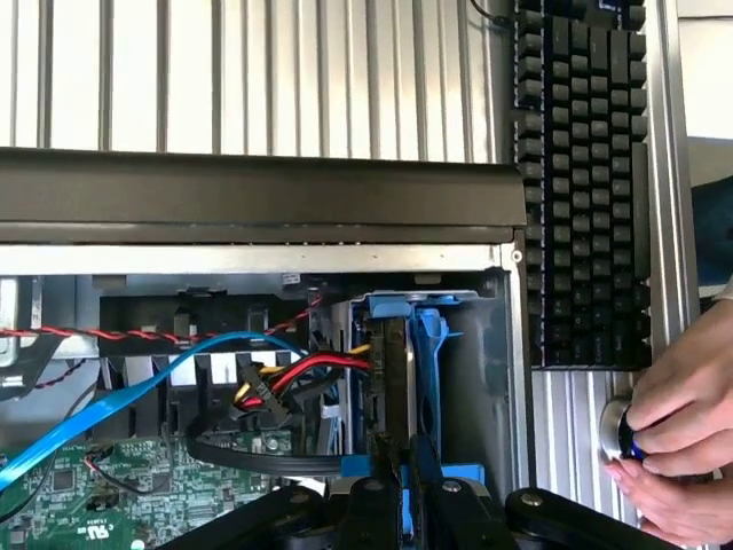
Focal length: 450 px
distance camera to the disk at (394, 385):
19.5cm
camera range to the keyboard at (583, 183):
35.6cm
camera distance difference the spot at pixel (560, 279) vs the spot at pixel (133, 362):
12.0cm
